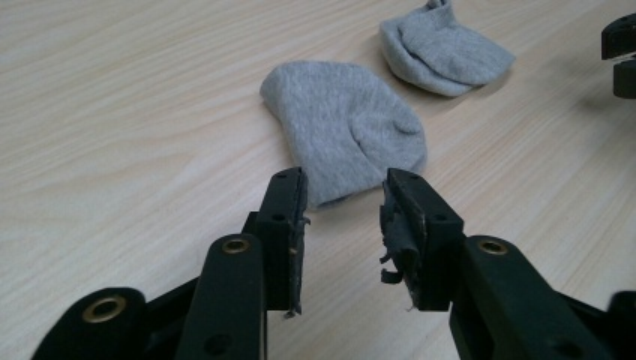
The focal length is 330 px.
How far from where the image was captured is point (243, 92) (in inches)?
7.54

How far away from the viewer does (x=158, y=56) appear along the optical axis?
199mm

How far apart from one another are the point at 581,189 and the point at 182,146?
220 mm

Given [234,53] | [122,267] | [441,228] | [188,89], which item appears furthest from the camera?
[234,53]

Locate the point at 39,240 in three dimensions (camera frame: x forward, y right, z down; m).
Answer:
(0.134, -0.116, 0.025)

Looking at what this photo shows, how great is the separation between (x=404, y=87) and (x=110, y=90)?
175 millimetres

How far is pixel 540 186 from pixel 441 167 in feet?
0.187

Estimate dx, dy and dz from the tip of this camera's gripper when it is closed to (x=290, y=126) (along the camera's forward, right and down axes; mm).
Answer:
(45, -23, -33)

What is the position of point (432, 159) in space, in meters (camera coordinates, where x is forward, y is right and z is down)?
(0.182, 0.064, -0.011)

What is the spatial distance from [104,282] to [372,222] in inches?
4.60

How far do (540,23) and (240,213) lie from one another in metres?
0.294

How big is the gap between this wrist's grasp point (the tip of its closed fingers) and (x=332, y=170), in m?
0.035

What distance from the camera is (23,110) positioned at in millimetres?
166

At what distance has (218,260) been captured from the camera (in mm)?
64

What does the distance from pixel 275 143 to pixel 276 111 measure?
0.017m

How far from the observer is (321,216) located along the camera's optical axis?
155 millimetres

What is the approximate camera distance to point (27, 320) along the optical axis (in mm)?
119

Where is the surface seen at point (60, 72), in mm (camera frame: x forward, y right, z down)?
(183, -146, -61)

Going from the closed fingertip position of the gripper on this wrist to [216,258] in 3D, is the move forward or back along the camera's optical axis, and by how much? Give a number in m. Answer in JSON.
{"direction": "back", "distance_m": 0.048}

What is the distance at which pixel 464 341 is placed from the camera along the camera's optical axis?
0.222ft

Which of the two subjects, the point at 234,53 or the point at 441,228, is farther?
the point at 234,53

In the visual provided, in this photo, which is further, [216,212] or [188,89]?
[188,89]

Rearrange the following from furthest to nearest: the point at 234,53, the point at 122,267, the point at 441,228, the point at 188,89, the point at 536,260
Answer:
the point at 234,53
the point at 188,89
the point at 536,260
the point at 122,267
the point at 441,228

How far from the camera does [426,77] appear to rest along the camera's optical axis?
0.197 m

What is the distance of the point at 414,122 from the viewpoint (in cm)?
17.2

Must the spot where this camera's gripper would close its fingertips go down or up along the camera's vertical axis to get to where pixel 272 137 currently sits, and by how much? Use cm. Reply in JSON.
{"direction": "up", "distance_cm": 3.1}
